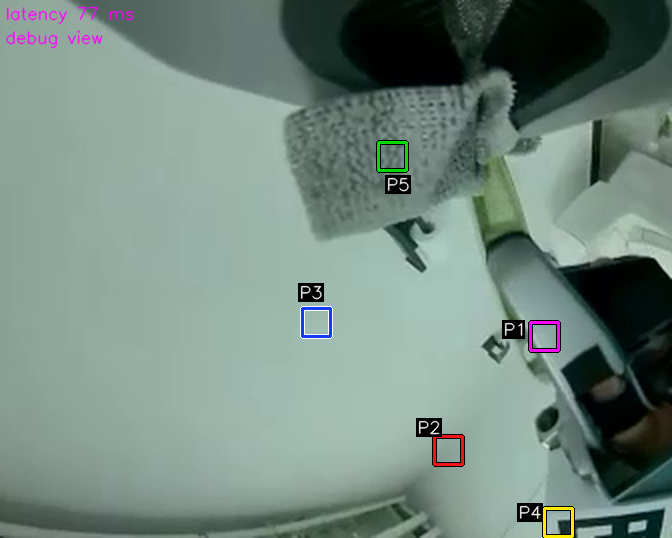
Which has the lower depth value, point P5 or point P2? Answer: Point P5.
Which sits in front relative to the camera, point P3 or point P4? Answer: Point P4.
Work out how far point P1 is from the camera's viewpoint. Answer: 0.10 meters.
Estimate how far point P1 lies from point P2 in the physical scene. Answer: 2.87 meters.
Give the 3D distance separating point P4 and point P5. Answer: 0.17 meters.
